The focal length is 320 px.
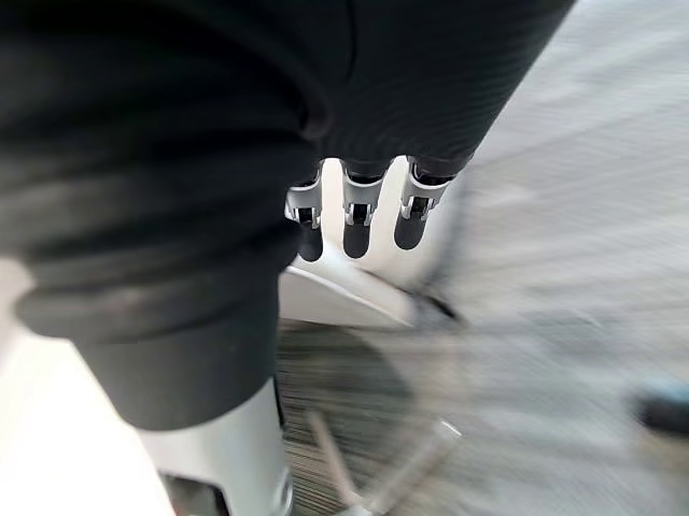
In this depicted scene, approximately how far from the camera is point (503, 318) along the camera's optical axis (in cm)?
58.6

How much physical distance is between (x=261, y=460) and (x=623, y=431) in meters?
0.592

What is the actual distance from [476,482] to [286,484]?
2.000 feet

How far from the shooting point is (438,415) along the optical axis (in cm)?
61.2

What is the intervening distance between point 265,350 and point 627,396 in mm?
599

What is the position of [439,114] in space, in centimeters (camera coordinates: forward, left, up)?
(6.9, -2.3, 3.4)

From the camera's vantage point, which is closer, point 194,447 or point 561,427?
point 194,447

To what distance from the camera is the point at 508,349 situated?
56.8cm

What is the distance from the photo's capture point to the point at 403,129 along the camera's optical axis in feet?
0.237

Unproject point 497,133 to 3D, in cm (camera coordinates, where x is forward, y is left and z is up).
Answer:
(68.9, -34.8, 29.2)

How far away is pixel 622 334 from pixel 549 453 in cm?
20.9

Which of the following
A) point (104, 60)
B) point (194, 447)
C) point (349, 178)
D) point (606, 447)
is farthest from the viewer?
point (606, 447)

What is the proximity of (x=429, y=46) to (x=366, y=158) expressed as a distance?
3.1 centimetres

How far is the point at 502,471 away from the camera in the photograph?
525 millimetres

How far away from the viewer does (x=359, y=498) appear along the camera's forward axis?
1.932 feet

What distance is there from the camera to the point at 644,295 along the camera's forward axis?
47.0cm

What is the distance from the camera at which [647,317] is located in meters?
0.461

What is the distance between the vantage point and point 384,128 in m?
0.071

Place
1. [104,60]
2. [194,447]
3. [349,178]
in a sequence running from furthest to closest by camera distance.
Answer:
1. [349,178]
2. [194,447]
3. [104,60]

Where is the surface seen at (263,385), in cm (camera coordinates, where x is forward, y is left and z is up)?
(6.9, 1.5, -2.4)

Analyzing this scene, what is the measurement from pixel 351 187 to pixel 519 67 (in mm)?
94

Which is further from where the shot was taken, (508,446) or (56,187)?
(508,446)

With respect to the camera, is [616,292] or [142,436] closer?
[142,436]
